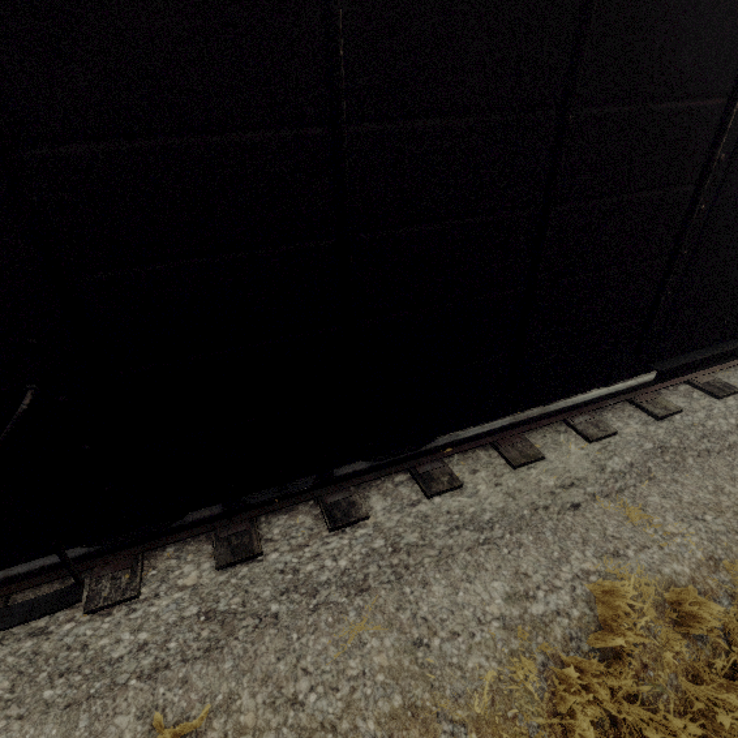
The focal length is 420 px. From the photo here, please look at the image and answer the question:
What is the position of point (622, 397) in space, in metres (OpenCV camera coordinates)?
(3.20, 0.36, 5.47)

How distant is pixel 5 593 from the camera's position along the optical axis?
3.34 meters

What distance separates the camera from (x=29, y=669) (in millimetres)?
2969

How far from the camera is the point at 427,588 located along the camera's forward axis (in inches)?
143

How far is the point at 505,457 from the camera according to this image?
4.65m

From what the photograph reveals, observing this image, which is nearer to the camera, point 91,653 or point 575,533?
point 91,653

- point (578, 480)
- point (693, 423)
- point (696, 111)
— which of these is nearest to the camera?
point (696, 111)

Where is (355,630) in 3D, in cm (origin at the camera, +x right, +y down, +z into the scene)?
(-12, 209, 334)

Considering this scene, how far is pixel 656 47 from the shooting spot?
7.82 feet

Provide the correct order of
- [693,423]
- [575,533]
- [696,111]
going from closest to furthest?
[696,111]
[575,533]
[693,423]

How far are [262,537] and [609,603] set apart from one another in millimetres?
2964

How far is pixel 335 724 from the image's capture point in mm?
2850

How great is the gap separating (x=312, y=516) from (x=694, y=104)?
424 cm

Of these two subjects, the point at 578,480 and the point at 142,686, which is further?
the point at 578,480

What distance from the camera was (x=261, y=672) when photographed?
3.08 metres

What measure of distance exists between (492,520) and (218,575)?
2.57 m

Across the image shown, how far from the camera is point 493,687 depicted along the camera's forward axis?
310cm

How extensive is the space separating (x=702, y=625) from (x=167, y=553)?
14.5 feet

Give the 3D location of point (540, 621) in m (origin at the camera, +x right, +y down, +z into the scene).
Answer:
(1.36, 2.02, 3.42)

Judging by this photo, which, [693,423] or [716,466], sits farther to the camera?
[693,423]

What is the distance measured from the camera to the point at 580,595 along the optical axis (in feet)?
11.8

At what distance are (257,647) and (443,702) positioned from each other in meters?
1.43

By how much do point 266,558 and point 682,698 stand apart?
342 cm
